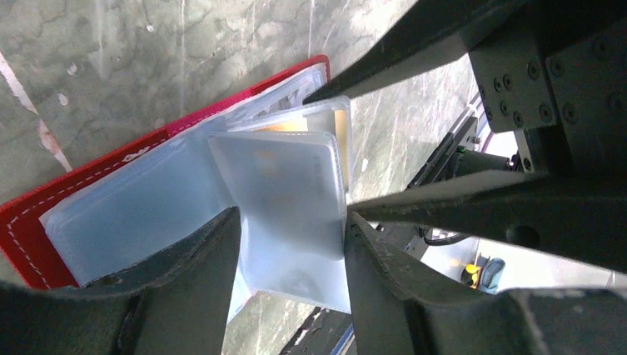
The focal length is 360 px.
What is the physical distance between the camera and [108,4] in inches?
4.18

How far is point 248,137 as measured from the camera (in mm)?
133

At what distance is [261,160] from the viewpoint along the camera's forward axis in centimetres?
13.5

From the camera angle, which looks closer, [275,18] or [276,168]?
[276,168]

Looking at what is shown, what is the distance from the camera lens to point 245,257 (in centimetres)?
16.8

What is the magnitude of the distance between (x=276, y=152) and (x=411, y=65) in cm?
5.9

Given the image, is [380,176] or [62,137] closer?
[62,137]

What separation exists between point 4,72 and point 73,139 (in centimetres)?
2.4

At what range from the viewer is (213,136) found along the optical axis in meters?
0.139

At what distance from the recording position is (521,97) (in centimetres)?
13.3

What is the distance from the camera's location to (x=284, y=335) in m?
0.235

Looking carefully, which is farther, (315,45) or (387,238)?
(387,238)

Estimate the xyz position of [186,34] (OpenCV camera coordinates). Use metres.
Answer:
(-0.046, -0.052, 0.130)

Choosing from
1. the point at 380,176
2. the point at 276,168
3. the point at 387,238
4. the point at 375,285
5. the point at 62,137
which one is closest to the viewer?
the point at 375,285

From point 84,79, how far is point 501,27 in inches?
5.58

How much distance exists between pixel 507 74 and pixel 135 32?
134mm

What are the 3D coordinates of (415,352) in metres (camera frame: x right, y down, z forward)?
(0.016, 0.027, 0.056)

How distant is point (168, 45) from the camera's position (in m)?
0.125

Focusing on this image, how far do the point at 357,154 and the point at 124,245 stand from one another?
0.568 feet

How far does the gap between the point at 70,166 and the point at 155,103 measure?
0.113ft

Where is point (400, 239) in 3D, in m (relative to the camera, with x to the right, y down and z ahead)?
(0.089, 0.064, 0.371)

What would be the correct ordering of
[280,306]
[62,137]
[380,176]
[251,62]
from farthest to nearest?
[380,176] → [280,306] → [251,62] → [62,137]

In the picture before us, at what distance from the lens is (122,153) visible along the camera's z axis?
119 mm
